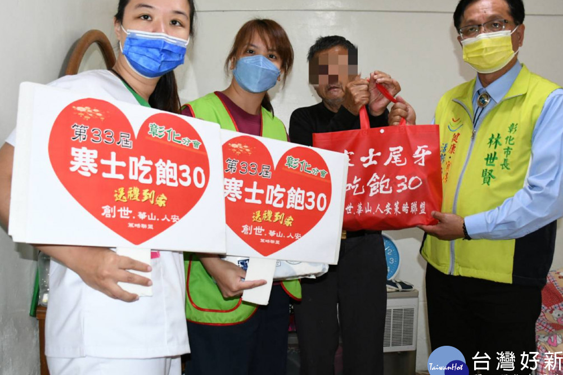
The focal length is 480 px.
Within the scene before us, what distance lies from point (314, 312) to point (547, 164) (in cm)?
98

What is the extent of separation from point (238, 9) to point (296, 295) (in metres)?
2.22

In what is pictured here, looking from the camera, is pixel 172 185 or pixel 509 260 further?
pixel 509 260

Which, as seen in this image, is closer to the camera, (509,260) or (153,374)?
(153,374)

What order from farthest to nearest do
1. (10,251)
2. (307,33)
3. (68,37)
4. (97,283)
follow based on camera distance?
(307,33) → (68,37) → (10,251) → (97,283)

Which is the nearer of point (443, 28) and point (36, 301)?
point (36, 301)

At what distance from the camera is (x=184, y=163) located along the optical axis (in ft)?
3.56

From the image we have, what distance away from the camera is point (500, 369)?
1742 mm

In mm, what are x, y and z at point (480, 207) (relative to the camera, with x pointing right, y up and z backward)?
(716, -72, -1757)

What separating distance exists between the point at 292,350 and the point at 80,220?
76.1 inches

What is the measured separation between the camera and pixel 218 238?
44.7 inches

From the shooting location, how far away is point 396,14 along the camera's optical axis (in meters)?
3.30

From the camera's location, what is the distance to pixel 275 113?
3.34 meters

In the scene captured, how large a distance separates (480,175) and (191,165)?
1.15m

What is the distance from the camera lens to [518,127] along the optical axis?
5.61ft

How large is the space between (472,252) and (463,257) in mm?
38

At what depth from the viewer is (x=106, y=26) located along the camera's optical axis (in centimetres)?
264

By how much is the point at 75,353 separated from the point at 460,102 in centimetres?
163

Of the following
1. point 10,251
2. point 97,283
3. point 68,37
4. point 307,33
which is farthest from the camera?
point 307,33

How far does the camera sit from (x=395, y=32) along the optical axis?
3.31 m

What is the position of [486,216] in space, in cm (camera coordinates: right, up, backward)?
(71, -10, -170)

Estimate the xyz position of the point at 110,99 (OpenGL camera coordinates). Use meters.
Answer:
(-0.36, 0.19, -1.00)

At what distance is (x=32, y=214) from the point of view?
0.88m
